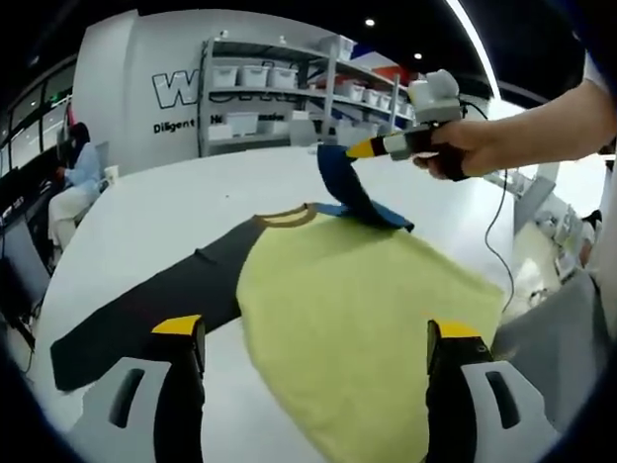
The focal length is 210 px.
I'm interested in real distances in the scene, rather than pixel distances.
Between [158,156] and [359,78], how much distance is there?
3386 mm

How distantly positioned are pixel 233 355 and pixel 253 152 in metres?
1.009

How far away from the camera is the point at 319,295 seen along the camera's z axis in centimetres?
25.6

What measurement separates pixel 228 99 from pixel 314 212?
255.4 centimetres

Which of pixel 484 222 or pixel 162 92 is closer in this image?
pixel 484 222

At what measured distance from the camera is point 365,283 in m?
0.278

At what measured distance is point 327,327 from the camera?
0.704 feet

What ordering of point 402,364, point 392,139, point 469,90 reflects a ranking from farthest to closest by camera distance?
1. point 469,90
2. point 392,139
3. point 402,364

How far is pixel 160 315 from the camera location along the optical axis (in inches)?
7.60

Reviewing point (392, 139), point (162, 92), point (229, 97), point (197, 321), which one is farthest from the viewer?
point (229, 97)

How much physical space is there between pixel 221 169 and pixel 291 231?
0.504 metres

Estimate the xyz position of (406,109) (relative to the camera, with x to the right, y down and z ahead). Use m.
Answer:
(1.988, -2.481, 3.400)

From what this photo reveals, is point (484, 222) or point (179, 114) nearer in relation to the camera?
point (484, 222)

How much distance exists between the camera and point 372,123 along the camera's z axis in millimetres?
3247

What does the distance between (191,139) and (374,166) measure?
2.264 metres

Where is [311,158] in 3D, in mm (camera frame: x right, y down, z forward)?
(15, -340, 944)

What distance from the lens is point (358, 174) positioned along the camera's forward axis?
0.757 m

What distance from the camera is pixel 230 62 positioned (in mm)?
1866

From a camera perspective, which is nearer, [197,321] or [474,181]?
[197,321]

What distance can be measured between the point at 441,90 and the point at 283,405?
1.277 ft

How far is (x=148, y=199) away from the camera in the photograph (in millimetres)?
468

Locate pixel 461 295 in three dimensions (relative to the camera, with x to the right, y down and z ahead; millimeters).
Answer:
(237, 101, 253)

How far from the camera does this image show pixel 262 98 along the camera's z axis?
2377mm
